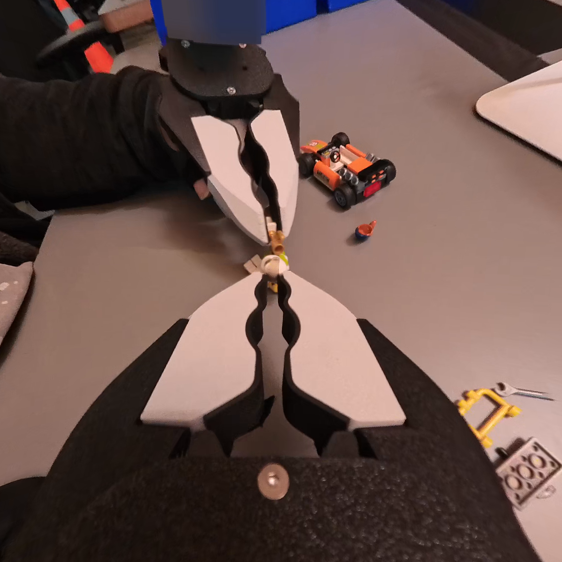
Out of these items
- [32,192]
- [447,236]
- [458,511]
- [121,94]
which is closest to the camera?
[458,511]

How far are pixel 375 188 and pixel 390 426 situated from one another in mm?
229

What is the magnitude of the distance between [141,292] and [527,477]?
29.0cm

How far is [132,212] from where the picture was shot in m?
0.31

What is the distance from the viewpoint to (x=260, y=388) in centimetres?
7.3

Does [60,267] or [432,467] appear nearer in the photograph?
[432,467]

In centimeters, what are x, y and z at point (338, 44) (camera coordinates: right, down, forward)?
(8.8, -36.5, 44.0)

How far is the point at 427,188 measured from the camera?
0.25 m

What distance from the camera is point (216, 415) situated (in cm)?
6.3

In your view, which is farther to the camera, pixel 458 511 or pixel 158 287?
pixel 158 287

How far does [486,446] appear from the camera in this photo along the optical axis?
14.1cm

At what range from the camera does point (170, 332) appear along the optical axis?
88 millimetres

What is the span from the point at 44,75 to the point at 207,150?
99.0cm

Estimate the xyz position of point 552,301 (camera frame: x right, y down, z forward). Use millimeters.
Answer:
(176, 14, 179)

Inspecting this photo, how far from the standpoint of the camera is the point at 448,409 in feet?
0.22

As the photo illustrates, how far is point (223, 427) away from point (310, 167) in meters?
0.26

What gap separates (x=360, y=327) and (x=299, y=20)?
0.65 metres

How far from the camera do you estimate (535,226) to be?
211mm

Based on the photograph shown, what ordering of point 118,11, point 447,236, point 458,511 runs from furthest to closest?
point 118,11, point 447,236, point 458,511

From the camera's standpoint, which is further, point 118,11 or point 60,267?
point 118,11

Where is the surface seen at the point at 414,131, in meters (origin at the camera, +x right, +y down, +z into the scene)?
(0.140, -0.156, 0.296)

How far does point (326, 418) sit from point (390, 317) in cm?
14.4

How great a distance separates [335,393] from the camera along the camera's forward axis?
2.72 inches
